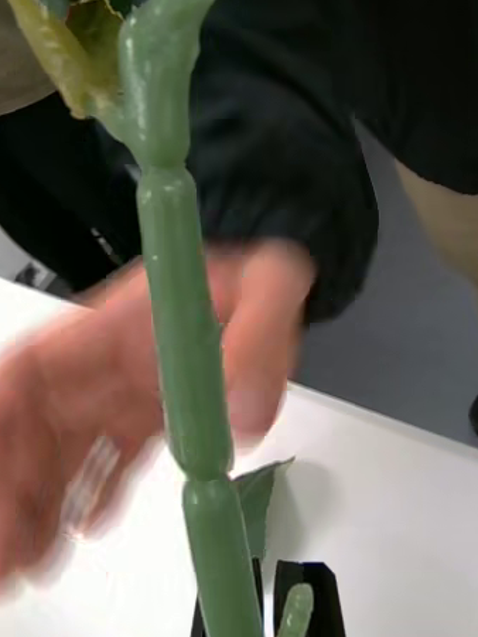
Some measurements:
In this image, the depth of the surface at (26, 589) is roughly 481 millimetres.
Of the surface at (457, 412) and the surface at (187, 592), the camera is farther from the surface at (457, 412).
The z-distance from the camera to the surface at (328, 494) is 420 millimetres.
Out of the surface at (292, 511) and the surface at (430, 360), closest to the camera is the surface at (292, 511).
